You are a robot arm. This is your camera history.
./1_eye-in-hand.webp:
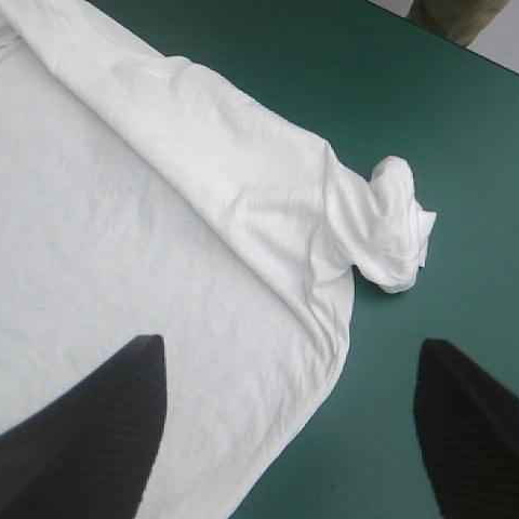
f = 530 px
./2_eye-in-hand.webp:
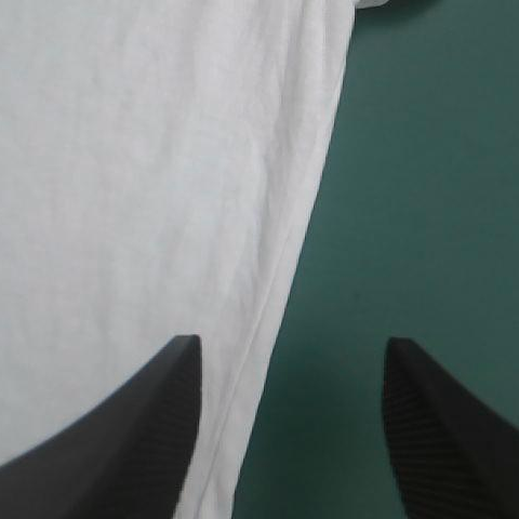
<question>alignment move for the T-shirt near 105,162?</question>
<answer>left: 9.8 centimeters, up: 0.8 centimeters</answer>
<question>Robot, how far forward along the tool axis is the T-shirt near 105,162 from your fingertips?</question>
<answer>17.7 centimeters</answer>
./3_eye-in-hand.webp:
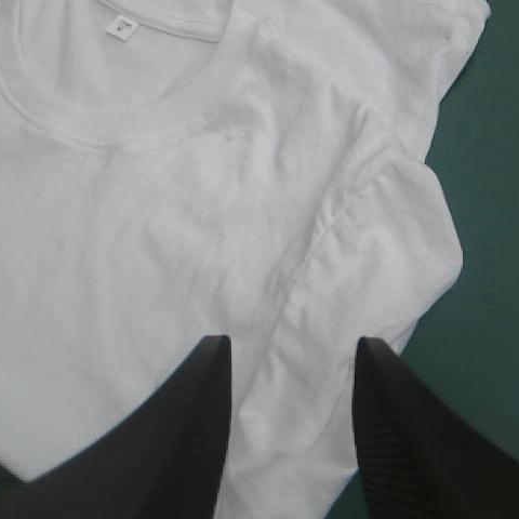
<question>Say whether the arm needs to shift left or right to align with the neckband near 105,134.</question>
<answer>left</answer>
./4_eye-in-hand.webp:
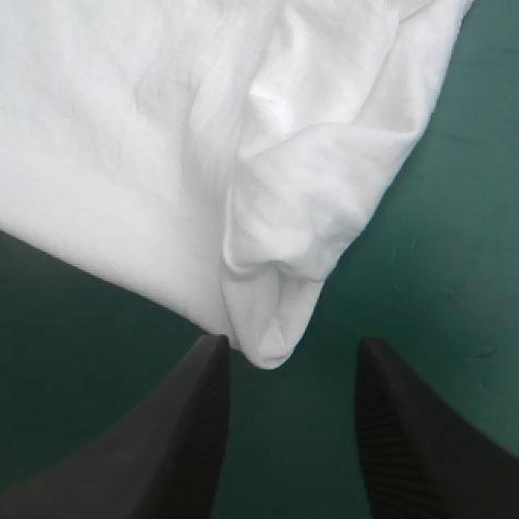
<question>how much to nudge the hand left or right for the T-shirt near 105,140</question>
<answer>left: 6.9 centimeters</answer>
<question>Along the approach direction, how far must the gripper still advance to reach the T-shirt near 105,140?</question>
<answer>9.5 centimeters</answer>
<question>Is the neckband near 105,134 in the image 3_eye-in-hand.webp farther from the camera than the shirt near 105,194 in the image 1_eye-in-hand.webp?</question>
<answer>no</answer>
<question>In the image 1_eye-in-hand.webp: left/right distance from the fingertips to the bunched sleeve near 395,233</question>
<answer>right: 8.1 centimeters</answer>
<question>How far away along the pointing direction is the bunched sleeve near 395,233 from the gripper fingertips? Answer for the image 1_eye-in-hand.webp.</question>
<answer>27.9 centimeters</answer>
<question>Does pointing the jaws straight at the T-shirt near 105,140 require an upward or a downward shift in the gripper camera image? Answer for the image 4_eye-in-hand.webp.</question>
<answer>up</answer>
